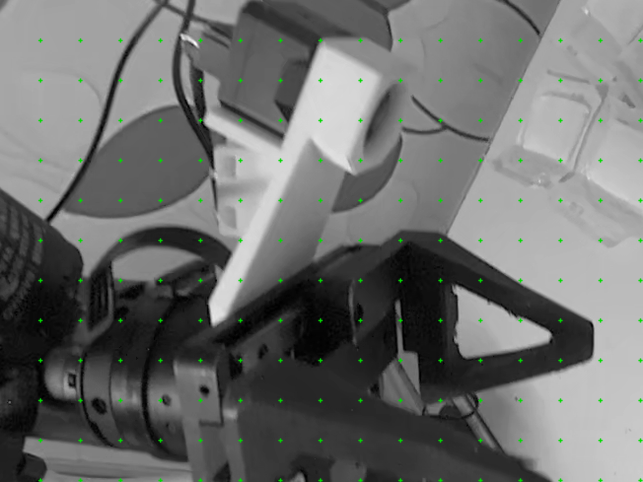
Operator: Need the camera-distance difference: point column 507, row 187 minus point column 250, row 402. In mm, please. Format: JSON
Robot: {"result_mm": 433}
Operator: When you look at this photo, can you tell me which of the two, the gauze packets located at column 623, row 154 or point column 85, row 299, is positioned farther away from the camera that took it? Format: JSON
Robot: {"result": "gauze packets located at column 623, row 154"}
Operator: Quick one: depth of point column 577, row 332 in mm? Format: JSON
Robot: {"result_mm": 230}
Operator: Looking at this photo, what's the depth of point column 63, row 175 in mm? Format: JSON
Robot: {"result_mm": 691}
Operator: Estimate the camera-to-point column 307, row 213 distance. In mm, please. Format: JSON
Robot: {"result_mm": 221}
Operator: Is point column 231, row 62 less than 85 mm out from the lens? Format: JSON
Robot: {"result": false}
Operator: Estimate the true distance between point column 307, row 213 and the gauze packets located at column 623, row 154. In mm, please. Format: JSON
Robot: {"result_mm": 360}
